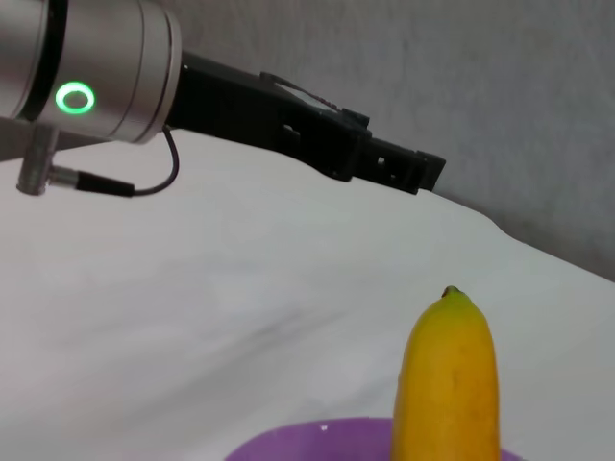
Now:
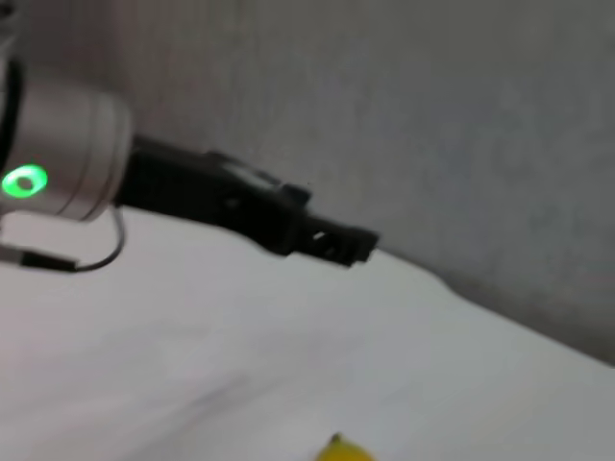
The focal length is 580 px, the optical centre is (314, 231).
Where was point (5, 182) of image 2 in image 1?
[57, 98]
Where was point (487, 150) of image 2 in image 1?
[550, 81]
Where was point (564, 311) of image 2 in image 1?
out of view
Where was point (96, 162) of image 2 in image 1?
[147, 79]
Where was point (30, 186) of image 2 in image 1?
[80, 104]
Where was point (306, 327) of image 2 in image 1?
[352, 264]
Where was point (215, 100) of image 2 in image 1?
[261, 30]
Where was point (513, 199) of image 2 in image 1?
[575, 135]
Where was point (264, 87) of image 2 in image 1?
[312, 16]
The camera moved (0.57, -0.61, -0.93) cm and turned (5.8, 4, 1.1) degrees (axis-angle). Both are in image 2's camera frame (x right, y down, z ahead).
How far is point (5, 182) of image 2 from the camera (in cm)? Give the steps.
In image 1: (57, 98)
Lens distortion: small
Corrected for the turn = (57, 98) rotated by (-5.8, -4, -1.1) degrees = (10, 161)
Shift in y = 161 − 182 = -21 px
Pixels from centre = 161 − 231 = -70 px
Depth = (focal length × move down − pixels from centre × move ahead) / shift = (580 × (-0.61) − (-70) × (-0.93)) / (-21) = (-353.8 − 65.1) / (-21) = -418.9 / (-21) = 19.9 cm
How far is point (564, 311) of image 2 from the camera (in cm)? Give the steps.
In image 1: out of view, so can't triangulate
Estimated depth ≈ 56.5 cm
